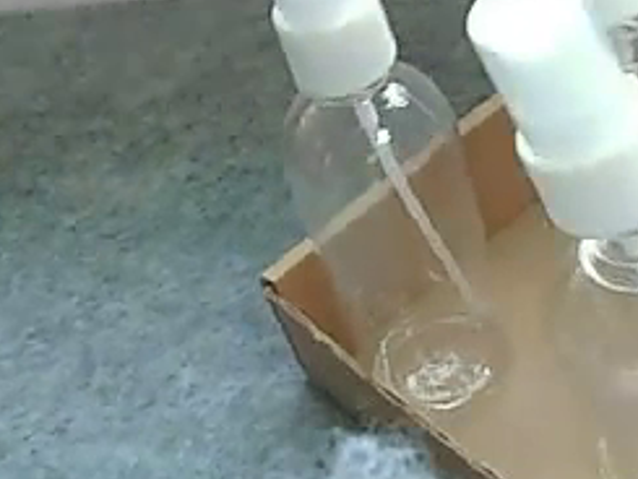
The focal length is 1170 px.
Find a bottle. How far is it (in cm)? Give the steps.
Location: (399, 232)
Endpoints: (287, 162), (453, 117)
Apparent size = sqrt((453 - 287)**2 + (162 - 117)**2) = 172 px
Actual size ~ 4.1 cm
Depth = focal length * actual size / apparent size = 1170 * 4.1 / 172 = 27.9 cm
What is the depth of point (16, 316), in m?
0.394
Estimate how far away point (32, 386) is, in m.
0.368
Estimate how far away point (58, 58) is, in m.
0.503
